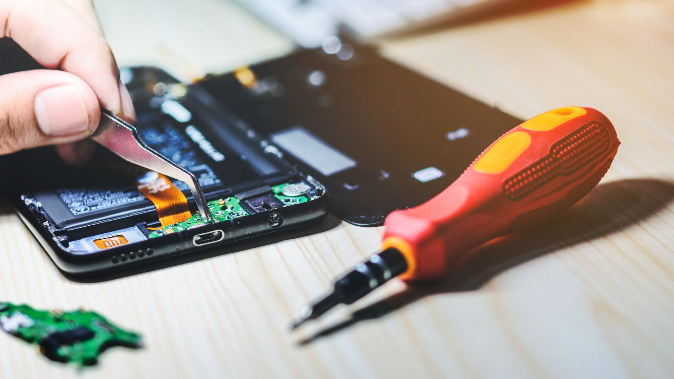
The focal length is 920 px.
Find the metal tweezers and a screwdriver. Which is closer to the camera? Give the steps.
Metal tweezers: pixel (145, 154), depth ≈ 25.3 cm
Screwdriver: pixel (487, 201), depth ≈ 22.9 cm
Comparison: 22.9 < 25.3
Closer to the camera: screwdriver
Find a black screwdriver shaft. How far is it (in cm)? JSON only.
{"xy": [356, 283], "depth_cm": 21.6}
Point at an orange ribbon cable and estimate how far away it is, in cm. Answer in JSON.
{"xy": [164, 198], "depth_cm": 25.3}
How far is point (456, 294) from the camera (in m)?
0.227
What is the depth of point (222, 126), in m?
0.302
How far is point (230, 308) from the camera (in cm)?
22.7
